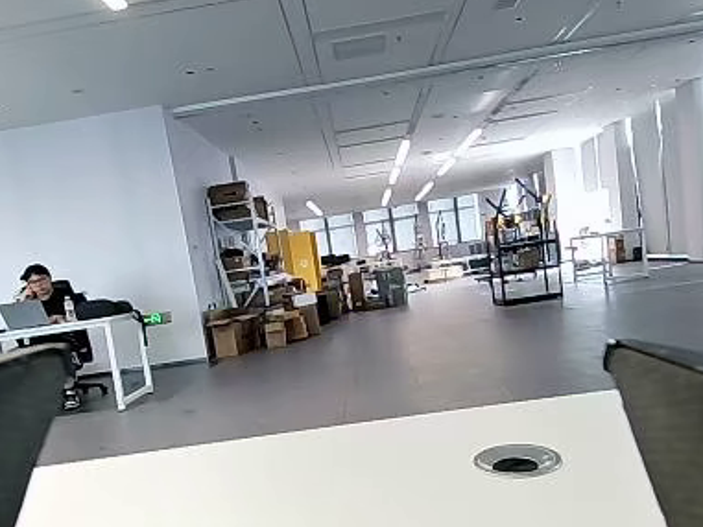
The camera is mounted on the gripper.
Prompt: For this image, determine the depth of the spot at 19,402. Measure in cm. Round it.
Response: 8

Prompt: need distance the spot at 572,511 to the spot at 19,402
Measure in cm. Round it.
Response: 35

Prompt: Need the farther of the spot at 593,402 and the spot at 495,441 from the camera.
Response: spot at 593,402

Prompt: how much deeper in the frame is the spot at 500,452 than the spot at 572,511
Measure in cm. Round it.
Response: 13

Prompt: Estimate the true distance between the spot at 500,452 and the spot at 10,502. Measure in cm. Round it.
Response: 45

Prompt: Which of the spot at 10,502 or the spot at 381,465 is the shorter distance from the camera?
Response: spot at 10,502

